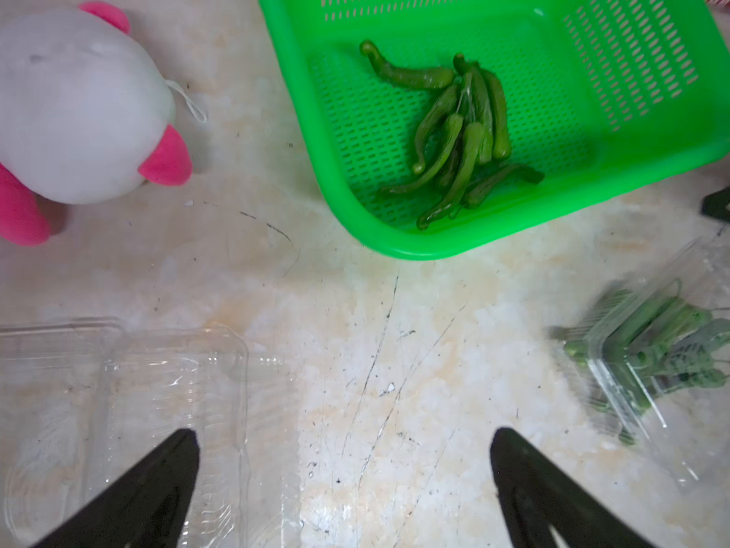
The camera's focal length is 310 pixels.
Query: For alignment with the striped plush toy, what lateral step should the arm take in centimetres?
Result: From here, 16.8 centimeters left.
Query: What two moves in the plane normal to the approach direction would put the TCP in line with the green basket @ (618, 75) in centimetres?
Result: It needs 29.0 centimeters right and 11.4 centimeters up.
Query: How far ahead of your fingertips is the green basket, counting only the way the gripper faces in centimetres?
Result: Around 31.1 centimeters forward.
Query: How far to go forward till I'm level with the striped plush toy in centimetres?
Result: 13.3 centimeters more.
